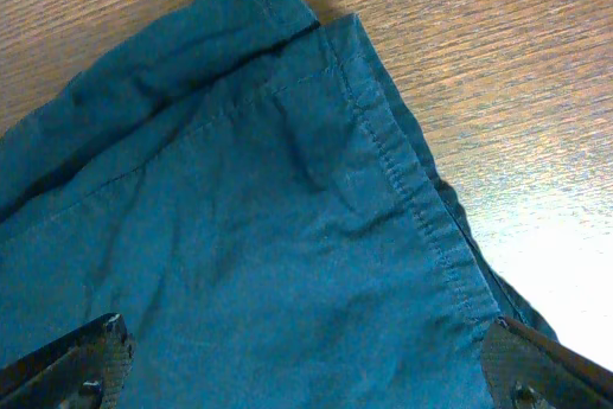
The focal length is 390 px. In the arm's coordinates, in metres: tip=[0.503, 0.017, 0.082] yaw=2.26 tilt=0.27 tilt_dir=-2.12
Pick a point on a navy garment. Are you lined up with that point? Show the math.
Navy garment: pixel (212, 199)
Spot straight below the gripper: (322, 242)
Offset right in the image: about -0.049 m
Offset up in the image: about 0.018 m
Image right, in the arm's axes = (cos(yaw), sin(yaw)) = (cos(2.26), sin(2.26)) = (-0.636, 0.772)
Image up, in the arm's axes = (-sin(yaw), cos(yaw)) = (-0.772, -0.636)
Move = offset right * image right + offset up * image up = -0.049 * (-0.636, 0.772) + 0.018 * (-0.772, -0.636) = (0.017, -0.049) m
Target = tip + move = (0.503, 0.017) + (0.017, -0.049) = (0.520, -0.032) m
Distance to move = sqrt(0.017^2 + (-0.049)^2) = 0.052 m
Lined up (within 0.02 m)? 0.052 >= 0.02, so no
